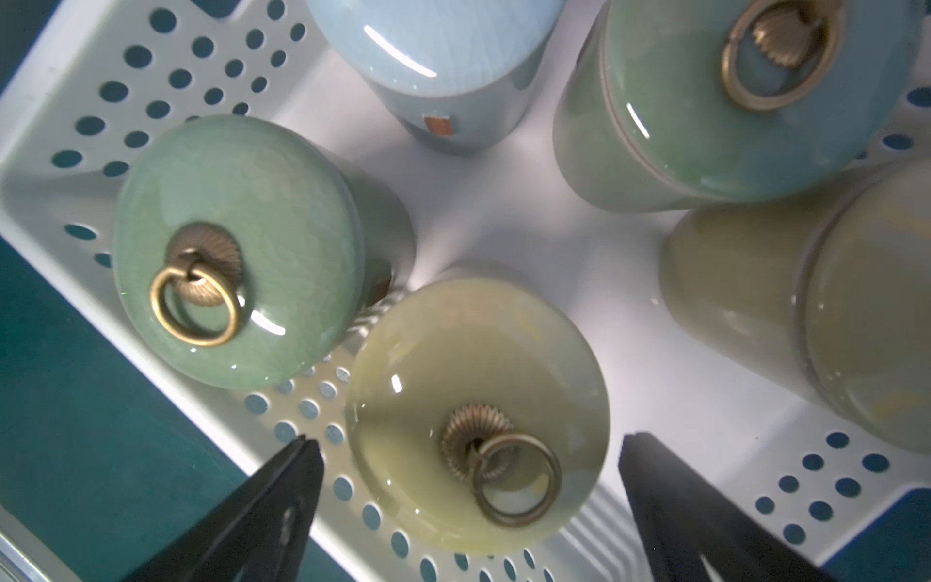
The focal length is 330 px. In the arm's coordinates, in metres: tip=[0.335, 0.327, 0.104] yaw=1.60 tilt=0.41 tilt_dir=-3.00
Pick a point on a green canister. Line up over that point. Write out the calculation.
Green canister: at (236, 251)
Where the gripper would land: (467, 464)
Error right in the picture ≈ -0.062 m
Error up in the picture ≈ 0.057 m
Picture right, in the arm's axes = (cos(yaw), sin(yaw)) = (cos(1.60), sin(1.60)) = (-0.029, 1.000)
Picture up, in the arm's axes = (-sin(yaw), cos(yaw)) = (-1.000, -0.029)
Move = error right × picture right + error up × picture up = -0.062 × (-0.029, 1.000) + 0.057 × (-1.000, -0.029) = (-0.055, -0.064) m
Goal = tip + move = (0.335, 0.327) + (-0.055, -0.064) = (0.280, 0.263) m
Length of the move = √((-0.055)² + (-0.064)²) = 0.084 m
Lined up already (within 0.02 m)? 0.084 ≥ 0.02, so no
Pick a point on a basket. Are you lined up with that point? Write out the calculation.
Basket: at (528, 226)
Where the gripper would land: (467, 464)
Error right in the picture ≈ 0.028 m
Error up in the picture ≈ 0.072 m
Picture right, in the arm's axes = (cos(yaw), sin(yaw)) = (cos(1.60), sin(1.60)) = (-0.029, 1.000)
Picture up, in the arm's axes = (-sin(yaw), cos(yaw)) = (-1.000, -0.029)
Move = error right × picture right + error up × picture up = 0.028 × (-0.029, 1.000) + 0.072 × (-1.000, -0.029) = (-0.073, 0.026) m
Goal = tip + move = (0.335, 0.327) + (-0.073, 0.026) = (0.262, 0.353) m
Length of the move = √((-0.073)² + 0.026²) = 0.077 m
Lined up (within 0.02 m)? 0.077 ≥ 0.02, so no
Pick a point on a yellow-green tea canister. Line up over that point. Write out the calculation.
Yellow-green tea canister: at (474, 384)
Where the gripper would land: (467, 464)
Error right in the picture ≈ 0.002 m
Error up in the picture ≈ 0.023 m
Picture right, in the arm's axes = (cos(yaw), sin(yaw)) = (cos(1.60), sin(1.60)) = (-0.029, 1.000)
Picture up, in the arm's axes = (-sin(yaw), cos(yaw)) = (-1.000, -0.029)
Move = error right × picture right + error up × picture up = 0.002 × (-0.029, 1.000) + 0.023 × (-1.000, -0.029) = (-0.023, 0.001) m
Goal = tip + move = (0.335, 0.327) + (-0.023, 0.001) = (0.312, 0.328) m
Length of the move = √((-0.023)² + 0.001²) = 0.023 m
Lined up already (within 0.02 m)? 0.023 ≥ 0.02, so no
